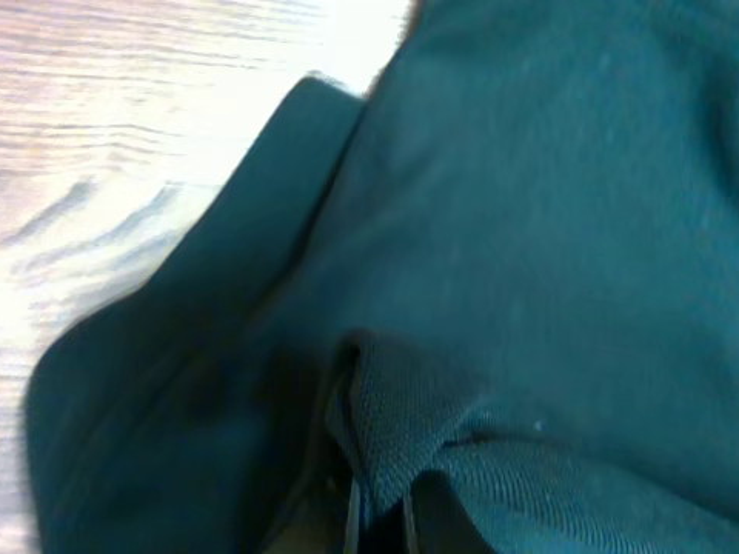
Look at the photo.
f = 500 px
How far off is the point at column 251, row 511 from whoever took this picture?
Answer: 0.170 m.
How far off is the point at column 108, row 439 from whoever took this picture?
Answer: 0.174 m.
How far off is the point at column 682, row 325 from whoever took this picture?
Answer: 0.204 m.
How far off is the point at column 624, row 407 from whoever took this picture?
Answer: 0.196 m.
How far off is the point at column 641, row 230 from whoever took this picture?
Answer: 0.205 m.
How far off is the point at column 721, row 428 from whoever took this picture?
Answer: 0.200 m.
